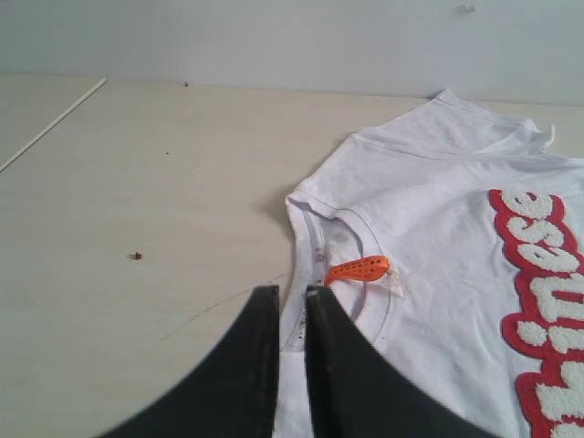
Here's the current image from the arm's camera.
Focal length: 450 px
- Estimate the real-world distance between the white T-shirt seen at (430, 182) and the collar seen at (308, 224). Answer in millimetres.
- approximately 148 millimetres
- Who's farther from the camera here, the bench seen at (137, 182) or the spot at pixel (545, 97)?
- the spot at pixel (545, 97)
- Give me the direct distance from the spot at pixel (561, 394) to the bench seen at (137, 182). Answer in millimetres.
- approximately 400 millimetres
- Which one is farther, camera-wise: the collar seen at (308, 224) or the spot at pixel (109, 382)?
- the collar seen at (308, 224)
